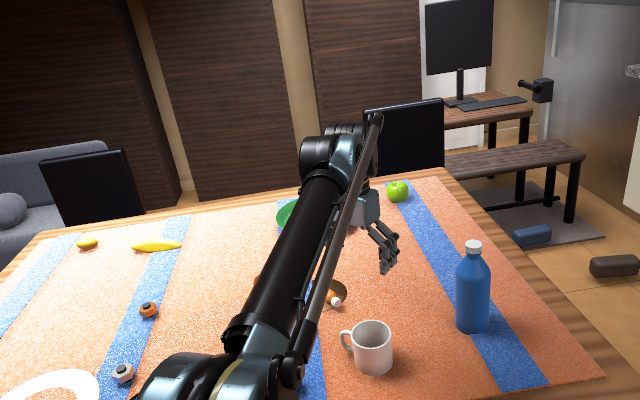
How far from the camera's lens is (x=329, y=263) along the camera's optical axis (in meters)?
0.40

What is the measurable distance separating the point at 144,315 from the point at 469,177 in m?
1.90

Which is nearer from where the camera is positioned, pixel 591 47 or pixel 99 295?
pixel 99 295

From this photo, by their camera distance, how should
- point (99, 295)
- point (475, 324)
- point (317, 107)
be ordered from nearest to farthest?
point (475, 324), point (99, 295), point (317, 107)

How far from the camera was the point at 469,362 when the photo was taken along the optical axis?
0.97m

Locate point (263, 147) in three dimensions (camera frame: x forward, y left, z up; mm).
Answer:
(3641, 465, 432)

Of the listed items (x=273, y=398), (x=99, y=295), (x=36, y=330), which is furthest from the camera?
(x=99, y=295)

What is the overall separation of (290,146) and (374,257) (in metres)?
2.40

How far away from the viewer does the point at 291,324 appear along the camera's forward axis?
44.5 cm

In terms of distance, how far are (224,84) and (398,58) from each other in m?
1.36

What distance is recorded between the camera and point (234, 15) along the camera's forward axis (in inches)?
125.69

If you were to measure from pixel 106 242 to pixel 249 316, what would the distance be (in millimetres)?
1495

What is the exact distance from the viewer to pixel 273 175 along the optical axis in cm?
375.6

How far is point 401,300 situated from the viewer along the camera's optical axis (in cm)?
118.2

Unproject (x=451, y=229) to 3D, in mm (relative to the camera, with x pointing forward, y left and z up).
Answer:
(1461, -434, -97)

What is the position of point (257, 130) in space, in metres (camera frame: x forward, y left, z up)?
(3.574, 0.505, 0.561)

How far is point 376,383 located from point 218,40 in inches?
114.83

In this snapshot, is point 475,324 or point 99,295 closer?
point 475,324

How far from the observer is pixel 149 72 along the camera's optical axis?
3618mm

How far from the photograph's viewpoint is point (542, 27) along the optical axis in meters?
3.76

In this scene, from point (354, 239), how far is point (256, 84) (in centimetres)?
226.8

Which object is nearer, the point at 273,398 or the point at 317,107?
the point at 273,398

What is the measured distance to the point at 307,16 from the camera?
3241 millimetres
